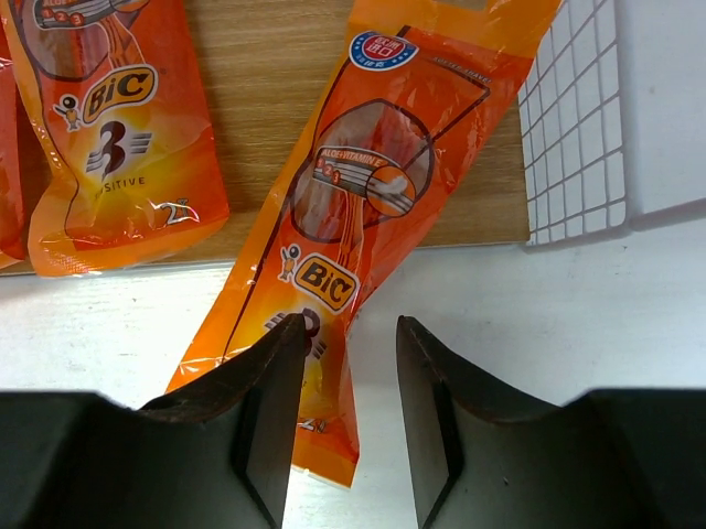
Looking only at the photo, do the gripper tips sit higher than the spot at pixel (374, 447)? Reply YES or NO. YES.
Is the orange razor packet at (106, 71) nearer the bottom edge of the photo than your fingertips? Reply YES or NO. NO.
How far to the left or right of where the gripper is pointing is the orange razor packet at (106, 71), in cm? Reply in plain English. Estimate: 8.7 centimeters to the left.
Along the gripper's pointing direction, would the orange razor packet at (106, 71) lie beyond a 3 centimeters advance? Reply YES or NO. YES
